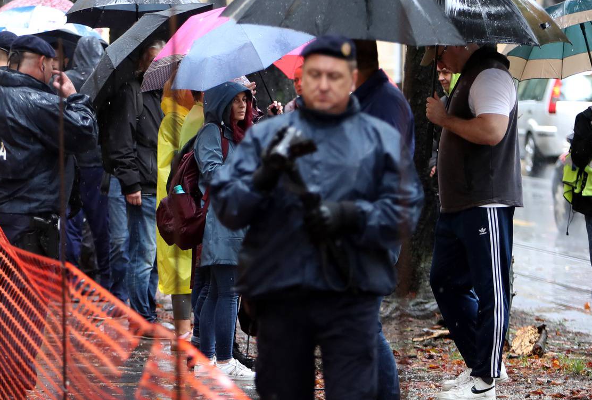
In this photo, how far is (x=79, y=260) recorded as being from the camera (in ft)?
66.2

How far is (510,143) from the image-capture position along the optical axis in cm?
1439

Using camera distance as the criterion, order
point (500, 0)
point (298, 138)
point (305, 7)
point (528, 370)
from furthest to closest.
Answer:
point (528, 370), point (500, 0), point (305, 7), point (298, 138)

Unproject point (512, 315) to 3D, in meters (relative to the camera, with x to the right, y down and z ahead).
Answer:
(1.69, 0.90, 20.97)

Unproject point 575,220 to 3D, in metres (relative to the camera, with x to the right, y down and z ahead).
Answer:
(3.70, 0.28, 35.67)

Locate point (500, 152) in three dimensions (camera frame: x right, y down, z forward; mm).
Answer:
(1081, -253, 14225)

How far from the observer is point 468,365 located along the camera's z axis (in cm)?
1498

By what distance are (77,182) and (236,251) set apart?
1.47 m

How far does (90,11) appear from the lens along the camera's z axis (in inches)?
849

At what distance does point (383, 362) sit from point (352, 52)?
10.5ft

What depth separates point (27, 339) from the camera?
13.0 m

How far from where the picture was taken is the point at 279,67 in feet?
58.3

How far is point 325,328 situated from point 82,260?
14.4 meters

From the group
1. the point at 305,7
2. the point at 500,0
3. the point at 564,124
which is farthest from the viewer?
the point at 564,124

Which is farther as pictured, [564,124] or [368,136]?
[564,124]

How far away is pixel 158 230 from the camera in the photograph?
51.2 feet

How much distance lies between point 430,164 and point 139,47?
2.76 metres

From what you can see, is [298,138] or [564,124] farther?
[564,124]

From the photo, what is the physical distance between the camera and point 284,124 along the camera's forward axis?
29.9 ft

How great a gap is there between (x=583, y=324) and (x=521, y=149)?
1343 inches

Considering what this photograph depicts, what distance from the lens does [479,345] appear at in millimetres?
14594

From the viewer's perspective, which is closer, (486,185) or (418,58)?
(486,185)

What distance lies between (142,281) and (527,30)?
6048 mm
